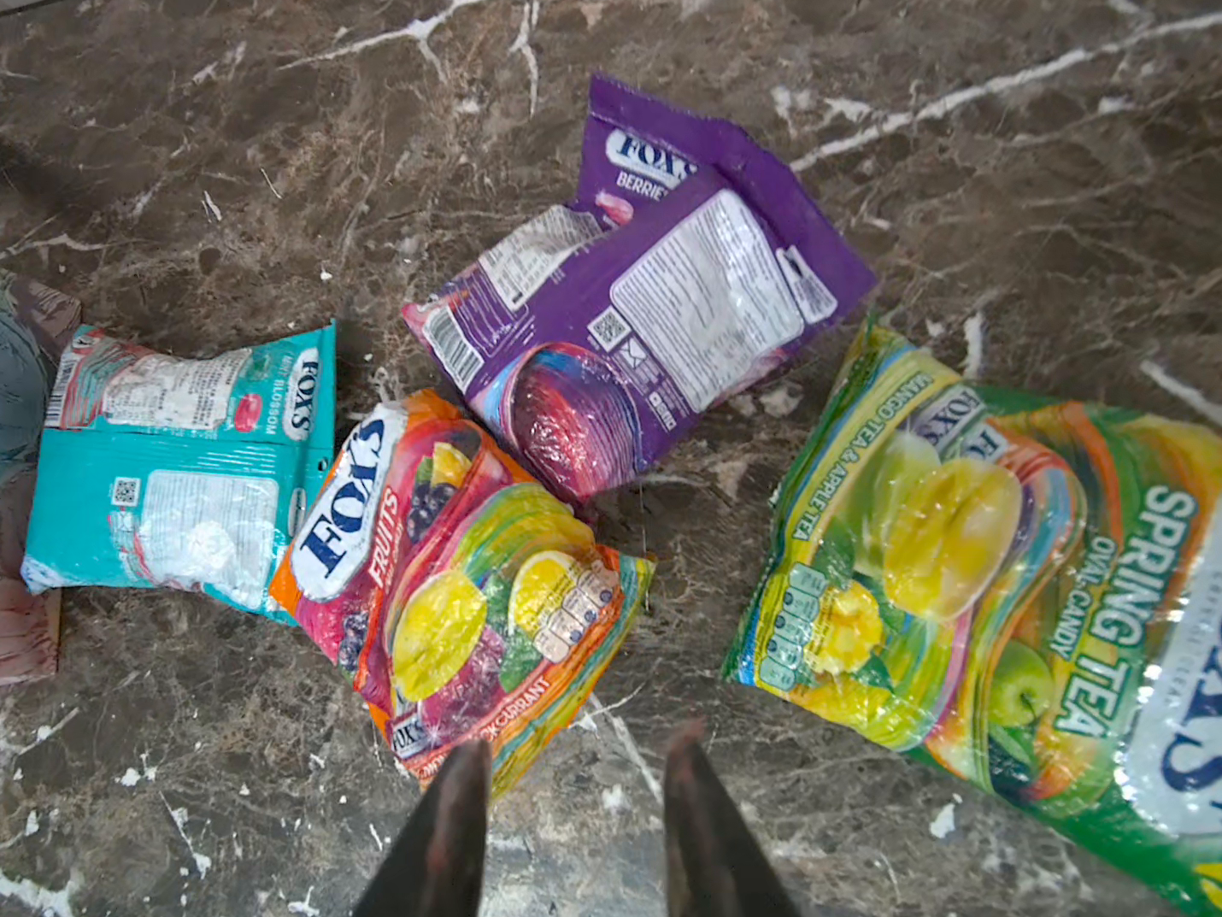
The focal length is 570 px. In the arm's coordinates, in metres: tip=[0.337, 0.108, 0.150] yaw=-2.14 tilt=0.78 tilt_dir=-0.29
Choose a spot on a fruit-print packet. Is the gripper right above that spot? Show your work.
Fruit-print packet: at (446, 579)
Going straight down, the gripper lands at: (669, 685)
Offset right in the picture ≈ -0.072 m
Offset up in the picture ≈ 0.036 m
Picture right, in the arm's axes = (cos(yaw), sin(yaw)) = (cos(-2.14), sin(-2.14)) = (-0.539, -0.842)
Picture up, in the arm's axes = (-sin(yaw), cos(yaw)) = (0.842, -0.539)
Move = offset right * picture right + offset up * picture up = -0.072 * (-0.539, -0.842) + 0.036 * (0.842, -0.539) = (0.069, 0.041) m
New position = tip + move = (0.337, 0.108) + (0.069, 0.041) = (0.406, 0.149) m
Distance to move = sqrt(0.069^2 + 0.041^2) = 0.080 m
Lined up (within 0.02 m)? 0.080 >= 0.02, so no
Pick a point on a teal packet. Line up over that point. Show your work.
Teal packet: at (184, 450)
Going straight down, the gripper lands at: (669, 685)
Offset right in the picture ≈ -0.216 m
Offset up in the picture ≈ 0.092 m
Picture right, in the arm's axes = (cos(yaw), sin(yaw)) = (cos(-2.14), sin(-2.14)) = (-0.539, -0.842)
Picture up, in the arm's axes = (-sin(yaw), cos(yaw)) = (0.842, -0.539)
Move = offset right * picture right + offset up * picture up = -0.216 * (-0.539, -0.842) + 0.092 * (0.842, -0.539) = (0.194, 0.132) m
New position = tip + move = (0.337, 0.108) + (0.194, 0.132) = (0.531, 0.240) m
Distance to move = sqrt(0.194^2 + 0.132^2) = 0.235 m
Already lined up (within 0.02 m)? 0.235 >= 0.02, so no
